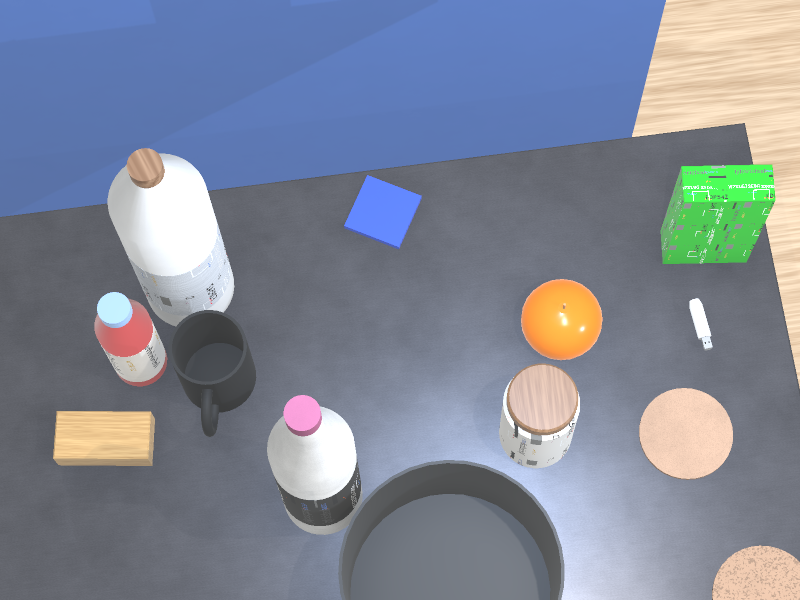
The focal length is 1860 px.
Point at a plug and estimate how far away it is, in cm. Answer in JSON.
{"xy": [700, 323], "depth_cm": 181.9}
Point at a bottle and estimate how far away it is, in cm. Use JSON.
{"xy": [130, 339], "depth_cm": 170.3}
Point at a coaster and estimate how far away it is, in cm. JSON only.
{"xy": [685, 433], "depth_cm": 179.3}
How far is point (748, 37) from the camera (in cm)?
298.1
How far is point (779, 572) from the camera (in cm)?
174.8
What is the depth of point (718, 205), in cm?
170.4
